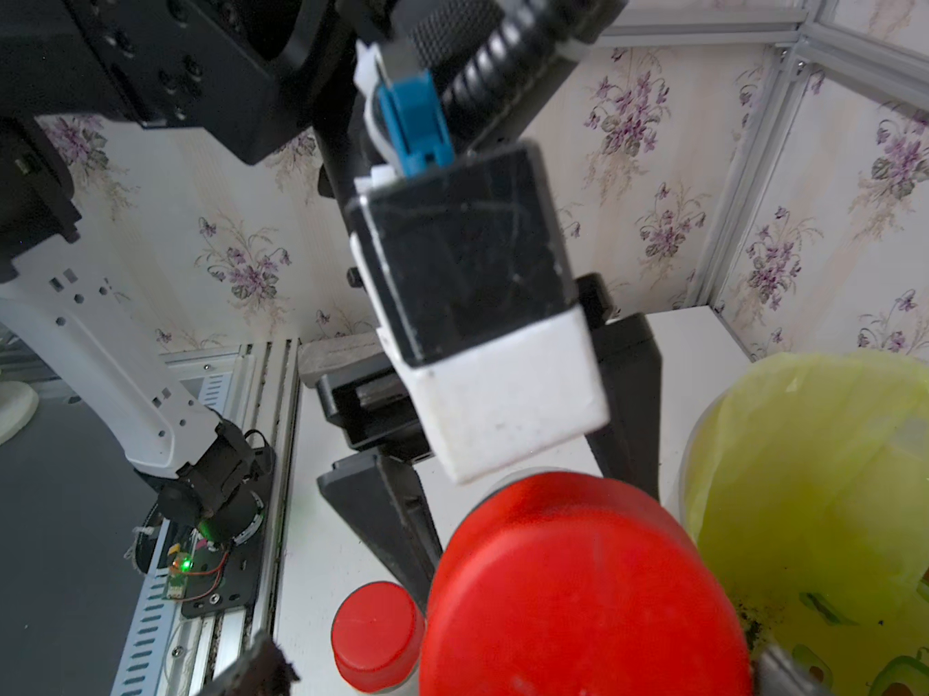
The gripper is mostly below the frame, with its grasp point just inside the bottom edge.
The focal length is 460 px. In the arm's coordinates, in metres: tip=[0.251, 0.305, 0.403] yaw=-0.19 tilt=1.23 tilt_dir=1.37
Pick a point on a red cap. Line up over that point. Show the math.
Red cap: pixel (378, 628)
Where the gripper would land: (512, 673)
Error right in the picture ≈ -0.091 m
Error up in the picture ≈ 0.102 m
Picture right, in the arm's axes = (cos(yaw), sin(yaw)) = (cos(-0.19), sin(-0.19)) = (0.982, -0.189)
Picture up, in the arm's axes = (-sin(yaw), cos(yaw)) = (0.189, 0.982)
Move = error right · picture right + error up · picture up = -0.091 · (0.982, -0.189) + 0.102 · (0.189, 0.982) = (-0.070, 0.117) m
Goal = tip + move = (0.251, 0.305) + (-0.070, 0.117) = (0.181, 0.422) m
Distance to move = √((-0.070)² + 0.117²) = 0.136 m
Lined up before the move (within 0.02 m)? 0.136 ≥ 0.02, so no
